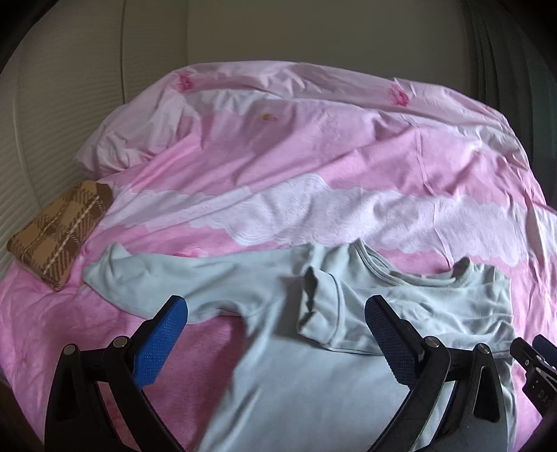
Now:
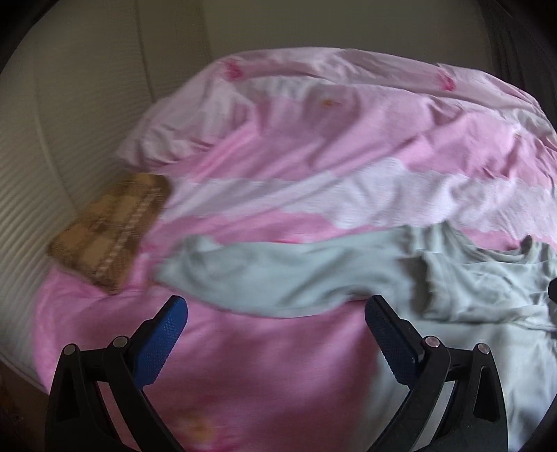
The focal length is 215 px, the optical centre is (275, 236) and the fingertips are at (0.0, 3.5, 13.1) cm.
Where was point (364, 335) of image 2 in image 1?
[225, 349]
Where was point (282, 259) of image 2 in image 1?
[172, 271]
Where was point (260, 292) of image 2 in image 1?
[150, 298]
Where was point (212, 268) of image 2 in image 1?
[119, 274]
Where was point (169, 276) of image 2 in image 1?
[92, 278]
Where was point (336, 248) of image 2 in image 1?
[227, 263]
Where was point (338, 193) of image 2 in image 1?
[244, 209]
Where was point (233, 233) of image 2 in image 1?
[146, 244]
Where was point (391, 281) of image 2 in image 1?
[264, 300]
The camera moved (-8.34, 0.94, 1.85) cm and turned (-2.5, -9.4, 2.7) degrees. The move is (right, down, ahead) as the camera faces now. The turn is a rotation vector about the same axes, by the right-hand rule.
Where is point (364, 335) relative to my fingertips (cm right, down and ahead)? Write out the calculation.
Match in image 1: (225, 349)
Lens distortion: too large to triangulate
Estimated depth ≈ 15.6 cm
Right of the camera ≈ 7.5 cm
Down from the camera ≈ 8.4 cm
Offset = (right, down, depth) − fingertips = (7.5, 8.4, 15.6) − (0.0, 3.5, 13.1) = (7.5, 4.9, 2.5) cm
Between the fingers? no
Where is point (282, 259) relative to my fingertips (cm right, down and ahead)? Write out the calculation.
Match in image 1: (172, 271)
Lens distortion: too large to triangulate
Estimated depth ≈ 22.2 cm
Right of the camera = (x − centre x) × depth ÷ focal length = (282 − 275) × 22.2 ÷ 215 = 0.7 cm
Down from the camera = (y − centre y) × depth ÷ focal length = (259 − 236) × 22.2 ÷ 215 = 2.4 cm
Offset = (right, down, depth) − fingertips = (0.7, 2.4, 22.2) − (0.0, 3.5, 13.1) = (0.7, -1.1, 9.1) cm
Between the fingers? no
